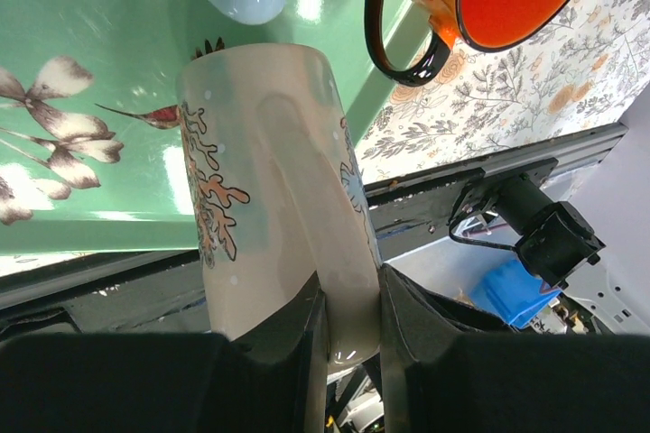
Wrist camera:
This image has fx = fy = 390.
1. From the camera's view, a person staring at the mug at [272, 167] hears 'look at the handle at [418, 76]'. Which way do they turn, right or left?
right
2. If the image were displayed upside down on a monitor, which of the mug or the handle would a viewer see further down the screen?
the handle
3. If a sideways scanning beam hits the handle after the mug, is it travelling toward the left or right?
right
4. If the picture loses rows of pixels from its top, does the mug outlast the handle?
yes
